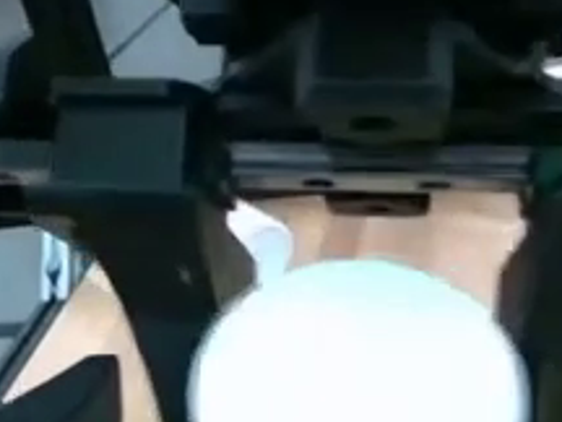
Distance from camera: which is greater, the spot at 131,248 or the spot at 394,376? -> spot at 131,248
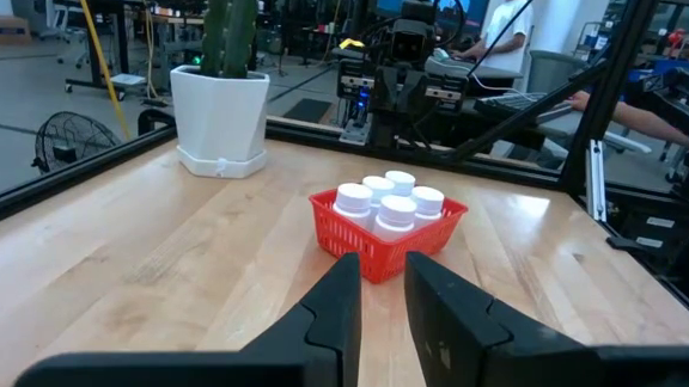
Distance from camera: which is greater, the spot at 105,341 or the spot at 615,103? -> spot at 615,103
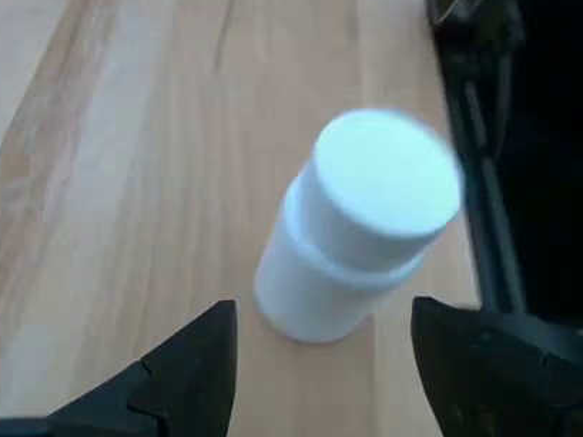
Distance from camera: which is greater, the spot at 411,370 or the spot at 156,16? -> spot at 156,16
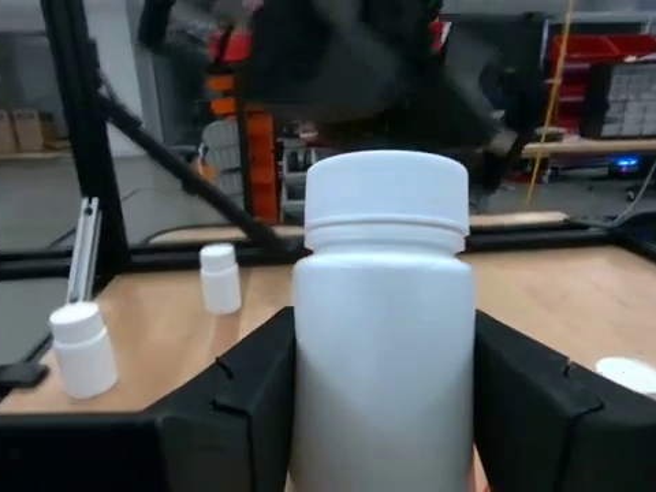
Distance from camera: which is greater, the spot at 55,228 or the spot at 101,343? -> spot at 55,228
